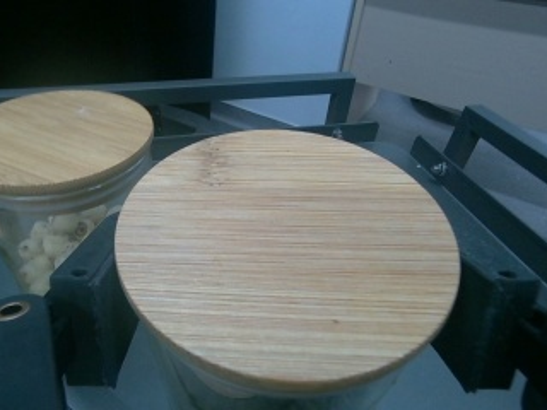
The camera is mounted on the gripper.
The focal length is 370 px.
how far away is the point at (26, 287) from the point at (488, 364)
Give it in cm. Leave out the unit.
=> 14.7
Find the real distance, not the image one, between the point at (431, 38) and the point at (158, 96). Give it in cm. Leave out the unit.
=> 129.2
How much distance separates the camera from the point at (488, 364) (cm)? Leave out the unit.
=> 7.3
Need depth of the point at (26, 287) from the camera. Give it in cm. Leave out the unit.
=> 13.3
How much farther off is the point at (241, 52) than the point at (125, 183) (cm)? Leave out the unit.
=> 143.7
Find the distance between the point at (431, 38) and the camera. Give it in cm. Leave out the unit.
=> 127.5
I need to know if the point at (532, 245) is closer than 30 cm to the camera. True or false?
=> True.
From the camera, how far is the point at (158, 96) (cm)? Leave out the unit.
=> 23.1
